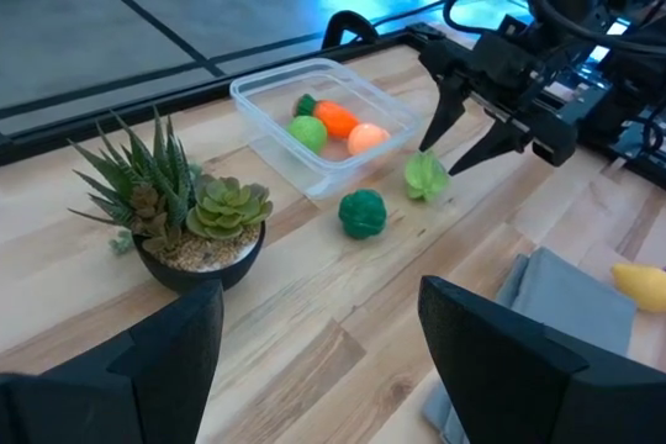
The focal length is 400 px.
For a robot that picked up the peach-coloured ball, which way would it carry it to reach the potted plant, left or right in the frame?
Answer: left
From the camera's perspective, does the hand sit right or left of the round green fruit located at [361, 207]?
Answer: left
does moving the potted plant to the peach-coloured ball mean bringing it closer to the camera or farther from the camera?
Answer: farther
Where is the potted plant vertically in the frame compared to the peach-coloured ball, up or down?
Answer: down
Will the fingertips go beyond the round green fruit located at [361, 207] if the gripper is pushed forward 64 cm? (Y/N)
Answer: Y
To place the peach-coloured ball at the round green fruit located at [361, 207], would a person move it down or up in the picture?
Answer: down
